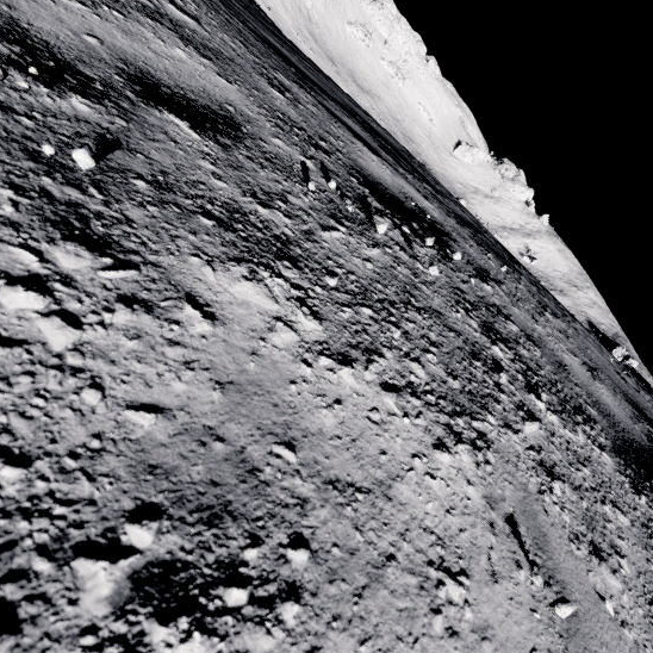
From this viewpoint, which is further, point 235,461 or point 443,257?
point 443,257

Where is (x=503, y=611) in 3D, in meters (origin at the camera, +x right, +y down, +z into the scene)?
(0.39, 0.63, 0.82)

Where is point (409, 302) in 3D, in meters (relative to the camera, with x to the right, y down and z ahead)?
(0.33, -0.09, 1.55)

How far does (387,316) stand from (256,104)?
50.4 inches

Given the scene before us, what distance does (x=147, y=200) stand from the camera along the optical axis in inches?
37.4

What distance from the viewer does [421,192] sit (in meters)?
3.39

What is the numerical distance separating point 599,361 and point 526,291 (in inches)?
43.9

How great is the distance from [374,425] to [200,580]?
1.74 ft

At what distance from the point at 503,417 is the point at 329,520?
98 cm

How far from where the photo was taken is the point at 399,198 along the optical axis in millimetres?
2599

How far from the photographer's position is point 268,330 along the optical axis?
3.04ft

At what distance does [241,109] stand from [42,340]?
146 cm

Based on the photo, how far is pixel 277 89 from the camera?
2.29m

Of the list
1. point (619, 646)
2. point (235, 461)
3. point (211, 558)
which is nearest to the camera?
point (211, 558)

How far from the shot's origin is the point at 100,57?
1.23 meters

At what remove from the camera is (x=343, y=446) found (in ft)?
2.76

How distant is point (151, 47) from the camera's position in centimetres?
151

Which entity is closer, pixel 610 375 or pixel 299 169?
pixel 299 169

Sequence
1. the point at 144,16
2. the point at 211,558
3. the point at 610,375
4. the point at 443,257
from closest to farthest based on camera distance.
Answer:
the point at 211,558 < the point at 144,16 < the point at 443,257 < the point at 610,375

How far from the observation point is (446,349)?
149 centimetres

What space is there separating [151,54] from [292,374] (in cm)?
140

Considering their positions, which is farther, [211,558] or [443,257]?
[443,257]

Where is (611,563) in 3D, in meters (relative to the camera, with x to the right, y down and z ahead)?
(0.95, 0.79, 1.27)
